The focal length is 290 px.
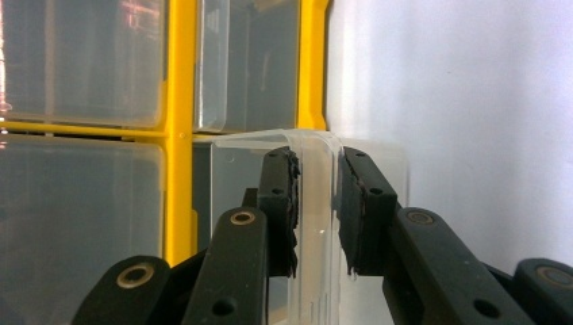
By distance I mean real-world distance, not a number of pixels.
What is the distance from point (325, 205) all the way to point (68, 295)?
0.403 ft

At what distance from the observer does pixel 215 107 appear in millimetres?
159

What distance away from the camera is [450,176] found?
15.9 centimetres

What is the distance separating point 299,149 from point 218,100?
0.087 meters

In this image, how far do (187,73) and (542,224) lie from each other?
184mm

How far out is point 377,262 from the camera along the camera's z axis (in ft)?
0.254

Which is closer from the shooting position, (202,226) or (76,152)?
(76,152)

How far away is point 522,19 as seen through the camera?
13.6cm

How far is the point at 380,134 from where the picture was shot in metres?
0.190

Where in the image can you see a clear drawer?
(314, 144)

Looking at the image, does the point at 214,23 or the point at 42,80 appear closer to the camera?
the point at 42,80

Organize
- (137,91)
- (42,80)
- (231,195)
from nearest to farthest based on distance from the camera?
(42,80) → (137,91) → (231,195)

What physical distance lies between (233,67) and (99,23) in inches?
2.68

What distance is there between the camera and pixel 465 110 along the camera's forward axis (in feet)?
0.505

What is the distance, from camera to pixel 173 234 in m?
0.151

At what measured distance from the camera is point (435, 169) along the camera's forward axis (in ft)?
0.542

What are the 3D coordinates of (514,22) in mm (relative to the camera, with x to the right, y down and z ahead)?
(108, -67, 139)

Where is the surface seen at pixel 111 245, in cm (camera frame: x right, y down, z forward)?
(-8.3, 3.9, 13.8)
